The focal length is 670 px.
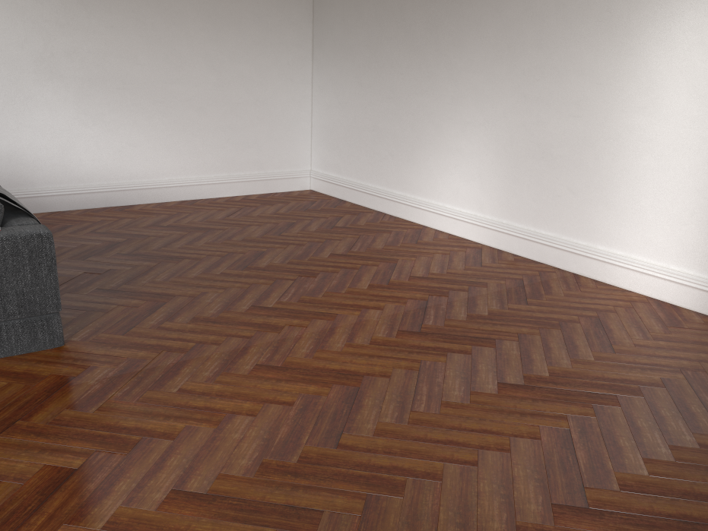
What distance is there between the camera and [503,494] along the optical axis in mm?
2495

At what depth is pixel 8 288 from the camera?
3.42 metres

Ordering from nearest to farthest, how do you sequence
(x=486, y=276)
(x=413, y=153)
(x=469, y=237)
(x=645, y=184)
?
(x=645, y=184) → (x=486, y=276) → (x=469, y=237) → (x=413, y=153)

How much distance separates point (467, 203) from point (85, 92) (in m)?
3.89

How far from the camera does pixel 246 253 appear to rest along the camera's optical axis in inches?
218

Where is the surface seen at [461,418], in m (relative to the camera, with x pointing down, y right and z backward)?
(0.70, 0.49, -3.03)

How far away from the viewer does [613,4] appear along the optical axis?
4.79 m

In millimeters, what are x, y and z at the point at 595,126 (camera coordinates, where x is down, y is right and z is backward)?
(-1028, 1789, -5027)

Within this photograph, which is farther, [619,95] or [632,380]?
[619,95]

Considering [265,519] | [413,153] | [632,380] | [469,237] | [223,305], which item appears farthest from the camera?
[413,153]

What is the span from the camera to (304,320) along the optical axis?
163 inches

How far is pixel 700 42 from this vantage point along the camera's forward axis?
14.2 ft

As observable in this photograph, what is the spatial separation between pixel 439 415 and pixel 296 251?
9.35 feet

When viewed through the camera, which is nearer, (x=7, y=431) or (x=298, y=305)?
(x=7, y=431)

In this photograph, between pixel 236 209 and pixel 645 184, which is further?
pixel 236 209

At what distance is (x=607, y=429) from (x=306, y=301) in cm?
212

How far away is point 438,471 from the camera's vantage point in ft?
8.62

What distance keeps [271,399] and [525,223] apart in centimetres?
330

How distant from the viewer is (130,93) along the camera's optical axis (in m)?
6.95

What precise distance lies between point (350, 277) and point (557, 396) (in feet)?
6.84

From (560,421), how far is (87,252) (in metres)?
3.97

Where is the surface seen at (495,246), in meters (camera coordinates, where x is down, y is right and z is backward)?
(-0.17, 1.25, -5.98)

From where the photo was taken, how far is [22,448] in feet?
8.80
